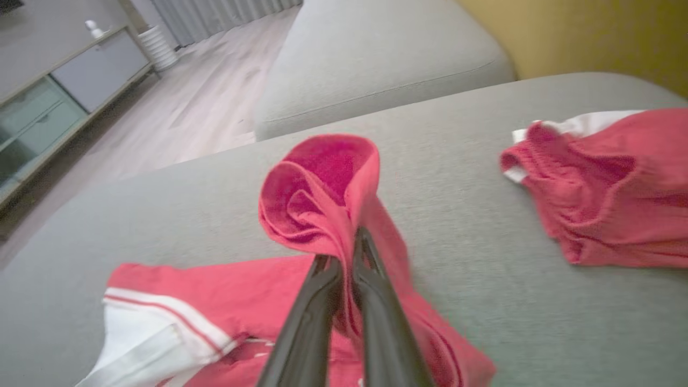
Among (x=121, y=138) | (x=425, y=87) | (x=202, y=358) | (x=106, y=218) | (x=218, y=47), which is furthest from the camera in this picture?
(x=218, y=47)

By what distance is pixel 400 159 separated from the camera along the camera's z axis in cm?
29.7

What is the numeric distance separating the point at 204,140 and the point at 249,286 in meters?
1.41

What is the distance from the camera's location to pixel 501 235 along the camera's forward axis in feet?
0.70

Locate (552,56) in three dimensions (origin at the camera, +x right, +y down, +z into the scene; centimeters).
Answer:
(34.7, -26.5, 42.5)

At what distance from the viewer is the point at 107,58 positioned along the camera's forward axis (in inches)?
79.70

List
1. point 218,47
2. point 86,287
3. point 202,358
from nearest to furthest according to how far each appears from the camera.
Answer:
1. point 202,358
2. point 86,287
3. point 218,47

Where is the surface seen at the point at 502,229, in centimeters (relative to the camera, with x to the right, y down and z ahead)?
(13.0, 1.2, 21.5)

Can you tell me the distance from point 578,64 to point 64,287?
81.9 centimetres

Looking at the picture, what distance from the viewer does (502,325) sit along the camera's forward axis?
176 millimetres

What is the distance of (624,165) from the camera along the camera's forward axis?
0.16 m

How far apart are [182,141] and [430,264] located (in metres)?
1.65

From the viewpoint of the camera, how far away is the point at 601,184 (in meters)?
0.19

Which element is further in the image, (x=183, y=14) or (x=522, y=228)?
(x=183, y=14)

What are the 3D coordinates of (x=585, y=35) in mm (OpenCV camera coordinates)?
(366, -272, 378)

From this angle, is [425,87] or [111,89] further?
[111,89]

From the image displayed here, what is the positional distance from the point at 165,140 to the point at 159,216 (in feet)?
4.94

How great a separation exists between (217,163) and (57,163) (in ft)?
8.14

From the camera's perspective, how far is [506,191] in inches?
9.28

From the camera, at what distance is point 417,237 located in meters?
0.23

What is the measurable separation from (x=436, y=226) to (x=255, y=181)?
23.2 centimetres

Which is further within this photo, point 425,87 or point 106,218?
point 425,87

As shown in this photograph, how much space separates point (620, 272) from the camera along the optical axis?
0.576 ft
